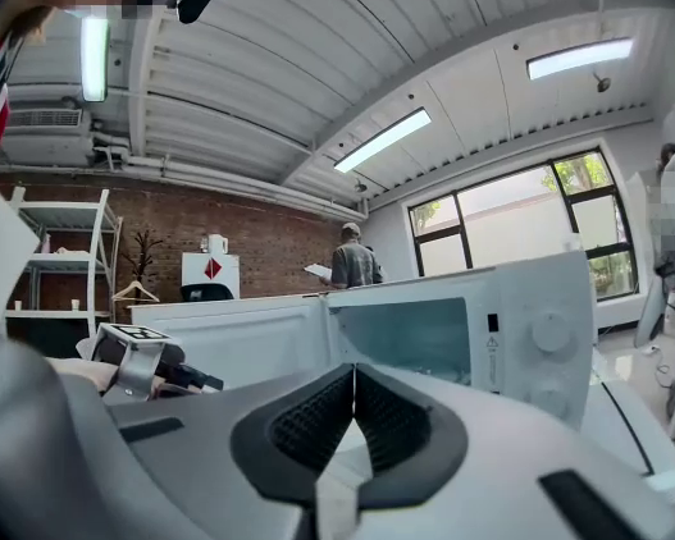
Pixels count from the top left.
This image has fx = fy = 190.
**Pixel (x=502, y=175) is how far from the camera?**
6.3 ft

**Looking at this photo, what's the depth of pixel (x=282, y=348)?**
1.0 ft

**Pixel (x=507, y=254) vs pixel (x=392, y=334): how much deeper into the scene is the first?**
4.9 ft

**Pixel (x=361, y=296) nearer to the lens than pixel (x=297, y=166)?**
Yes

**Pixel (x=284, y=172) — depth?**
7.5 ft

**How far is pixel (x=284, y=172) located from pixel (x=502, y=175)?**
9.5 ft

**What is the true 3D distance from pixel (x=282, y=348) to pixel (x=392, y=334)?**
1.0 ft

